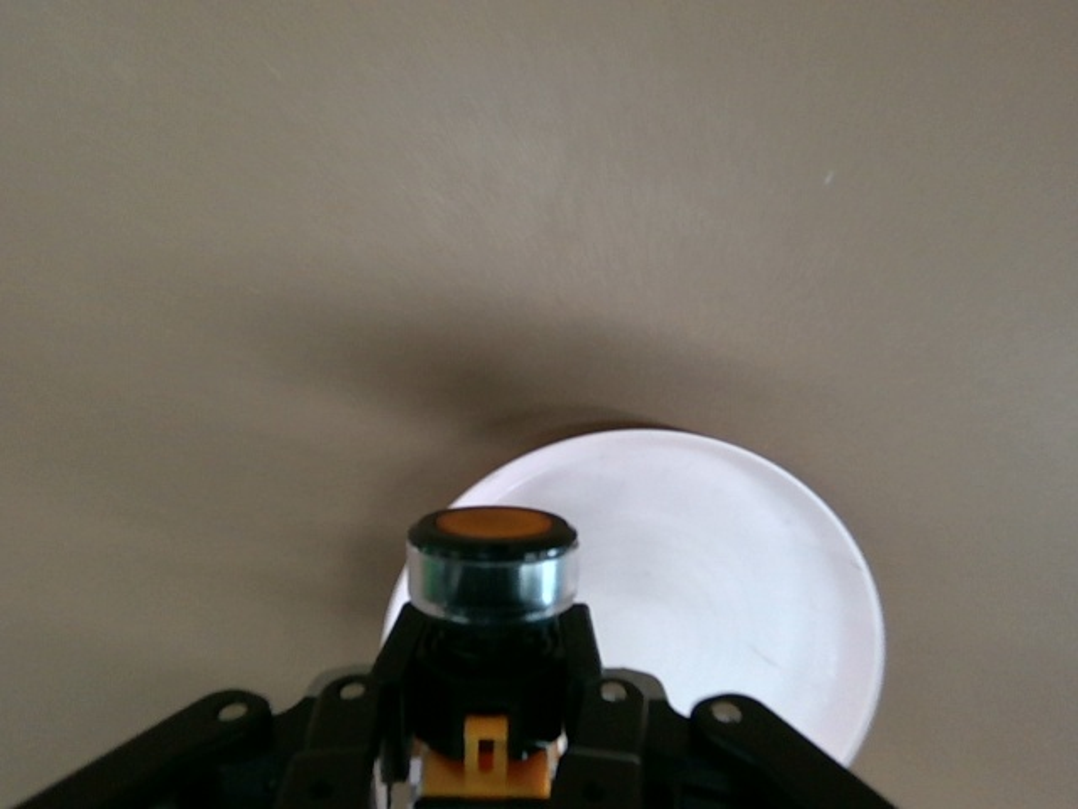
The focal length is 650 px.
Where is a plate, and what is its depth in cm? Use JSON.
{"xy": [728, 585], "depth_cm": 24.6}
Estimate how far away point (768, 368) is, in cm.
23.7
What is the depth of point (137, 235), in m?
0.225
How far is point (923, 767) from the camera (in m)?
0.271
